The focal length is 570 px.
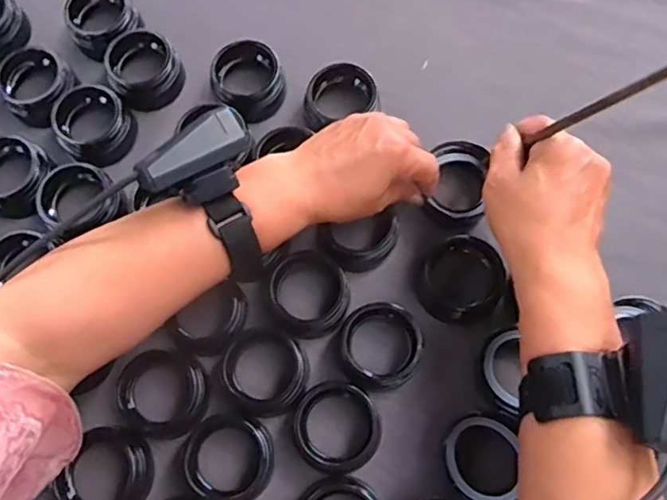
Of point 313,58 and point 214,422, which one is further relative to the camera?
point 313,58

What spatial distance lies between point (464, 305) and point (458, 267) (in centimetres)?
3.1

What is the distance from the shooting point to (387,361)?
449 millimetres

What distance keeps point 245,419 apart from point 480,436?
0.181 m

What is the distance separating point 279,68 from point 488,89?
0.632 ft

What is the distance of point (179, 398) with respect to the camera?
435 mm

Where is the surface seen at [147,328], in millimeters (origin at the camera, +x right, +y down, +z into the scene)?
(-118, 50, 357)

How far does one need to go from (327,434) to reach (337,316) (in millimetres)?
90

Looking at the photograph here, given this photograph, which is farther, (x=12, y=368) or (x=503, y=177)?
(x=503, y=177)

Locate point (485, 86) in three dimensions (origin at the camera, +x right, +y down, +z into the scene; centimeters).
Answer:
(14.0, -15.0, 53.3)

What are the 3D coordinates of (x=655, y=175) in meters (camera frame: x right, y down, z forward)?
(0.279, -0.064, 0.502)

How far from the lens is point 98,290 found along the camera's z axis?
32.8 centimetres

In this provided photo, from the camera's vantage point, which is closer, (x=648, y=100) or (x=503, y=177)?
(x=503, y=177)

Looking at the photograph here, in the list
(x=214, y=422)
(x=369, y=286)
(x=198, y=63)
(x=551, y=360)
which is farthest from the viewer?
(x=198, y=63)

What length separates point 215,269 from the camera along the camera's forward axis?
0.367m

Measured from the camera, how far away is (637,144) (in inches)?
19.96

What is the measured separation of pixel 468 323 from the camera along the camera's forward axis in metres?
0.455

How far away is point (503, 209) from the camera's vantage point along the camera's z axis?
36.7cm

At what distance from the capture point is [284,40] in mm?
541

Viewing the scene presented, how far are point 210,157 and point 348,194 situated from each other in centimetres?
10.1

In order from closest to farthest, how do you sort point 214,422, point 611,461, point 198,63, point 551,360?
1. point 611,461
2. point 551,360
3. point 214,422
4. point 198,63

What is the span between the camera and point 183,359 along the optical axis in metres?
0.445

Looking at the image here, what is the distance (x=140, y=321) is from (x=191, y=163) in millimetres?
103
